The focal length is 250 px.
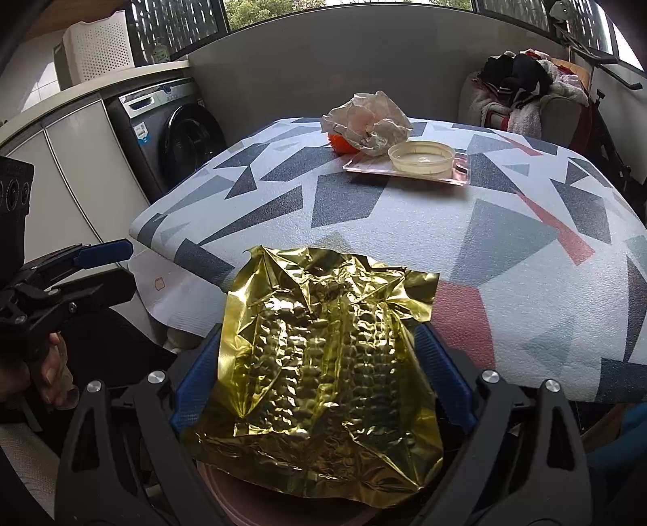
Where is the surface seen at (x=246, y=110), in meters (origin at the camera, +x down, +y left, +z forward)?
(-0.778, 0.404, 1.089)

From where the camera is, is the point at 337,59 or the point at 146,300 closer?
the point at 146,300

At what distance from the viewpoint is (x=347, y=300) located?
11.4 cm

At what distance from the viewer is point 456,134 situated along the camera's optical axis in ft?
1.343

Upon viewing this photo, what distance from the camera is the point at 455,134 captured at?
40.8 cm

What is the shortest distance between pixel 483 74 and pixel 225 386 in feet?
4.507

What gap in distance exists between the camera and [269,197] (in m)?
0.324

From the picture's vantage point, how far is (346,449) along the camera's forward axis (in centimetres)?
7.7

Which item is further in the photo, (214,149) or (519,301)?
(214,149)

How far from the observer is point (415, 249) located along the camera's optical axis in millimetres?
203

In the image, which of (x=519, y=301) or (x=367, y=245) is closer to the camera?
(x=519, y=301)

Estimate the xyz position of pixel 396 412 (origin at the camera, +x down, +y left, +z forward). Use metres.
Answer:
(0.063, -0.030, 0.085)

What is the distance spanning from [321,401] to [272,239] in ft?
0.617

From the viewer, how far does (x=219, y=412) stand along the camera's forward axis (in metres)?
0.084

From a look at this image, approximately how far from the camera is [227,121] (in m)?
1.116

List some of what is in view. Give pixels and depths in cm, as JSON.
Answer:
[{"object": "crumpled gold foil wrapper", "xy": [323, 348], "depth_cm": 10.4}, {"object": "washing machine", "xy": [178, 133], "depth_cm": 82.1}]

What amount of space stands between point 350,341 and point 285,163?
1.243 ft

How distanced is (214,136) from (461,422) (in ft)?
4.332
